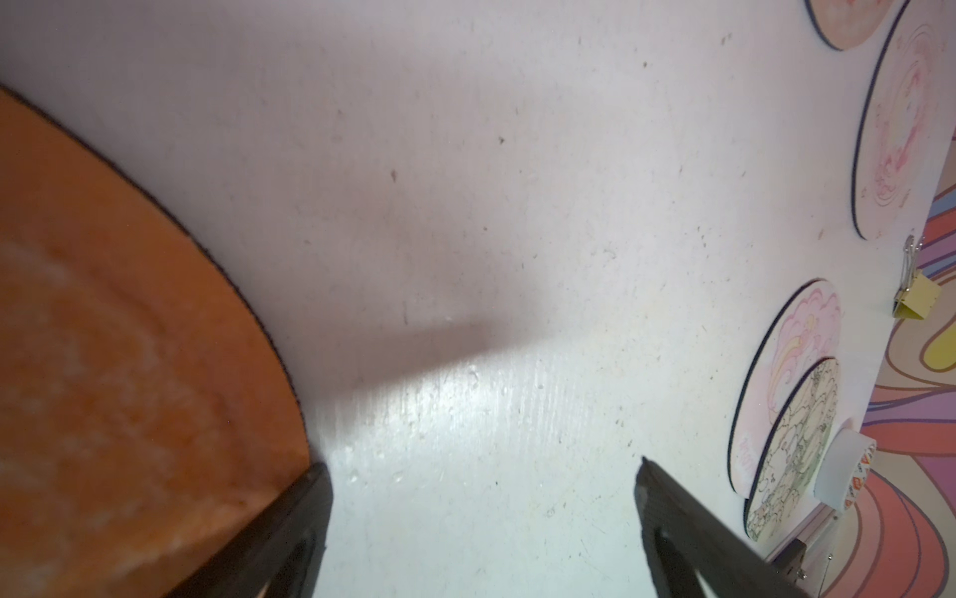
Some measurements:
jaw alignment to the orange coaster at pixel (x=128, y=336) - 0.07 m to the left, then 0.05 m up
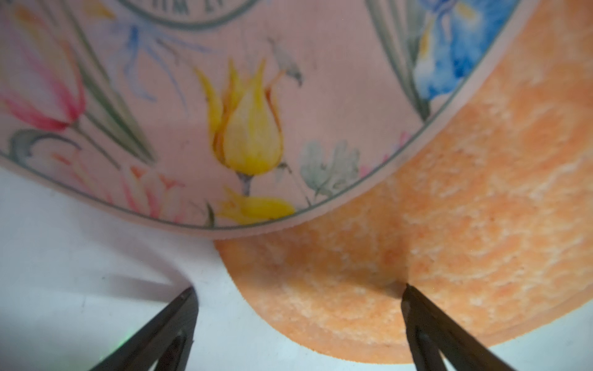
jaw alignment to the floral coaster at pixel (x=224, y=112) - 0.02 m to the left, then 0.08 m up
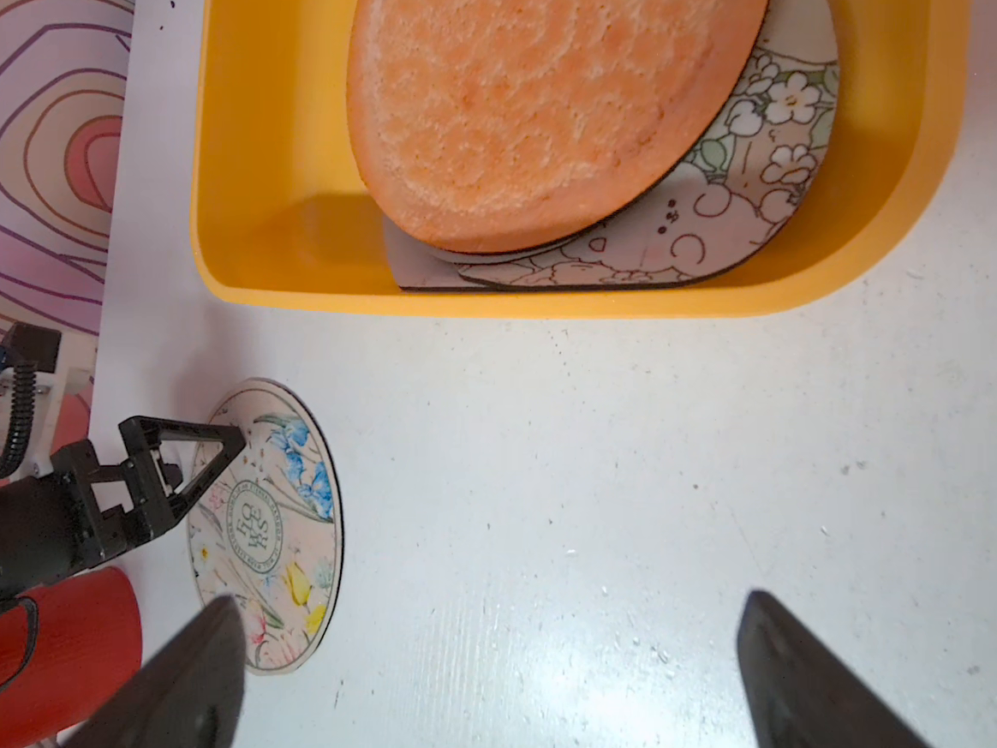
jaw alignment to the textured orange coaster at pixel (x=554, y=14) - 0.02 m to the right, then 0.08 m up
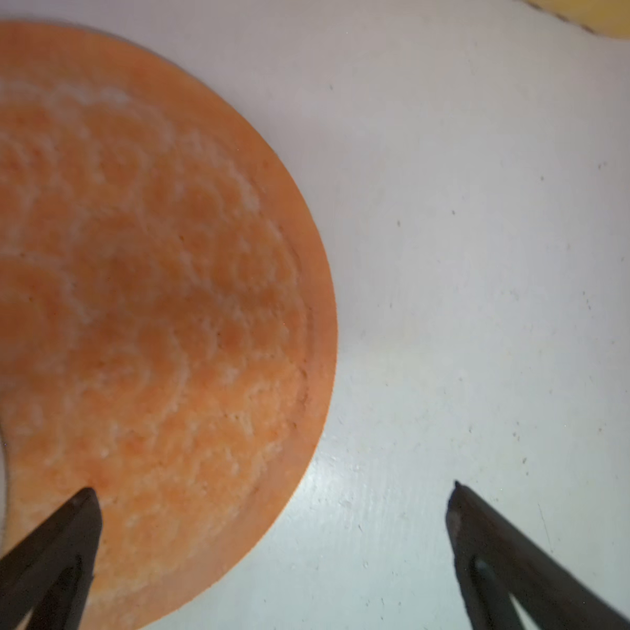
jaw alignment to the plain orange textured round coaster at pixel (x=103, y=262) - 0.06 m to the left, then 0.04 m up
